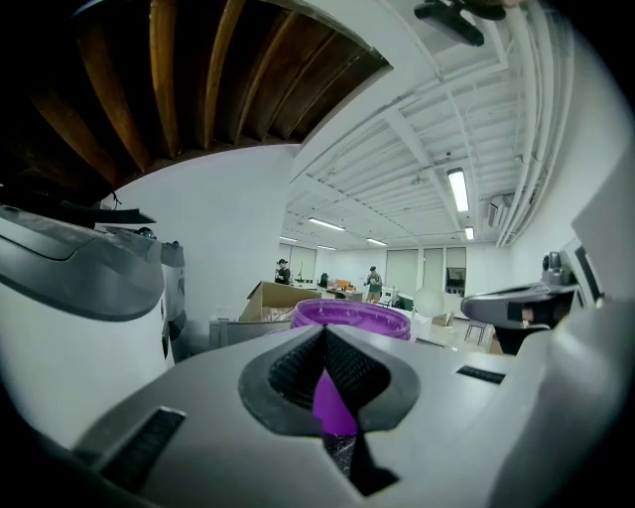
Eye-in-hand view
Straight-line distance, the spot at pixel (397, 228) to the cardboard box at (273, 298)?
1. 4.05 meters 2. 8.62 meters
Answer:
1
What distance separates the spot at pixel (249, 289) from the spot at pixel (389, 199)?
1. 1.68 meters 2. 4.86 meters 3. 2.86 meters
Answer:
3
Quick one: depth of the cardboard box at (273, 298)?
1. 8.53 meters 2. 4.16 meters 3. 2.03 meters 4. 0.99 meters
Answer:
4
Looking at this photo, what's the depth of the spot at pixel (363, 251)?
1. 1.16 meters 2. 5.39 meters 3. 2.50 meters
Answer:
2
Depth-wise, the spot at pixel (389, 199) or the spot at pixel (249, 289): which comes first?
1. the spot at pixel (249, 289) 2. the spot at pixel (389, 199)
Answer:
1
The spot at pixel (299, 215) is how far from the camera?
1. 5.93 meters 2. 3.98 meters 3. 8.83 meters 4. 13.16 meters
Answer:
2
